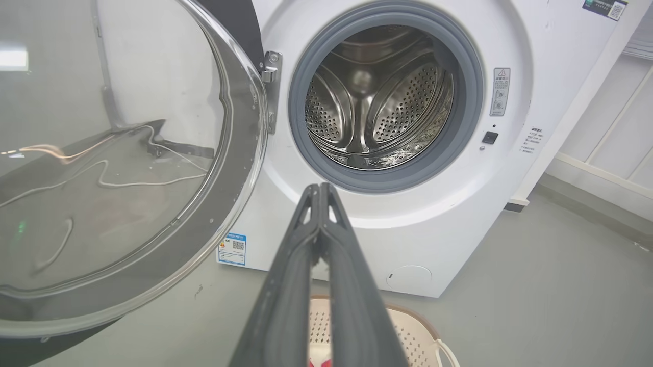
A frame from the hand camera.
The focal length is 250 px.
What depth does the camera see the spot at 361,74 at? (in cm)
77.0 centimeters

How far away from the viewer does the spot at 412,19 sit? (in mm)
370 millimeters

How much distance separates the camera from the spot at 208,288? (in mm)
614 millimeters

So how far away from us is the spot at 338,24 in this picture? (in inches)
15.0 inches

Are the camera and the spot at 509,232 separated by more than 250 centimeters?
No

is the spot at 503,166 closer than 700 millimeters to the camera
Yes

